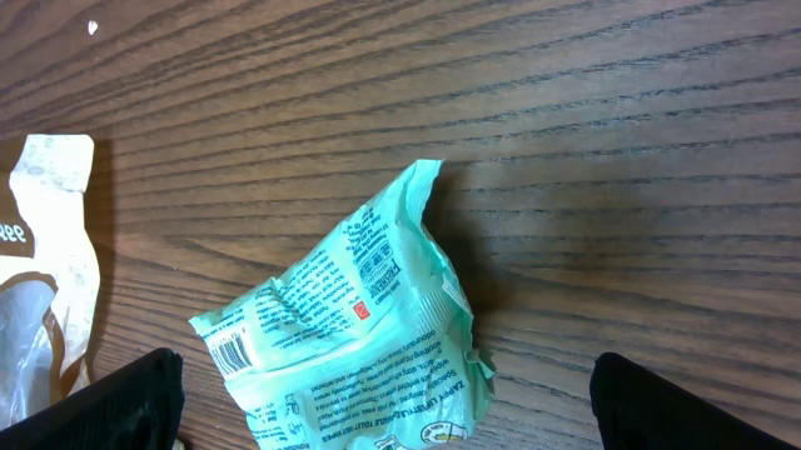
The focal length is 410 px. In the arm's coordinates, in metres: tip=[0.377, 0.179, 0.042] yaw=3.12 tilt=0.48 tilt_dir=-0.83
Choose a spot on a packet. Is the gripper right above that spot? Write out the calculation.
Packet: pixel (351, 325)
Going straight down, the gripper lands at: (415, 348)
Gap right in the picture ≈ -0.021 m
Gap up in the picture ≈ 0.002 m
Picture right, in the arm's axes = (cos(yaw), sin(yaw)) = (cos(3.12), sin(3.12)) = (-1.000, 0.022)
Picture up, in the arm's axes = (-sin(yaw), cos(yaw)) = (-0.022, -1.000)
Move = gap right · picture right + gap up · picture up = -0.021 · (-1.000, 0.022) + 0.002 · (-0.022, -1.000) = (0.021, -0.002) m
Goal = tip + move = (0.377, 0.179) + (0.021, -0.002) = (0.398, 0.177) m
Length of the move = √(0.021² + (-0.002)²) = 0.021 m
Lined up (within 0.02 m)? 0.021 ≥ 0.02, so no
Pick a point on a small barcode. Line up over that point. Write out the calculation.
Small barcode: pixel (228, 354)
Going straight down, the gripper lands at: (415, 348)
Gap right in the picture ≈ -0.070 m
Gap up in the picture ≈ -0.016 m
Picture right, in the arm's axes = (cos(yaw), sin(yaw)) = (cos(3.12), sin(3.12)) = (-1.000, 0.022)
Picture up, in the arm's axes = (-sin(yaw), cos(yaw)) = (-0.022, -1.000)
Move = gap right · picture right + gap up · picture up = -0.070 · (-1.000, 0.022) + (-0.016) · (-0.022, -1.000) = (0.070, 0.014) m
Goal = tip + move = (0.377, 0.179) + (0.070, 0.014) = (0.447, 0.193) m
Length of the move = √(0.070² + 0.014²) = 0.071 m
Already lined up (within 0.02 m)? 0.071 ≥ 0.02, so no
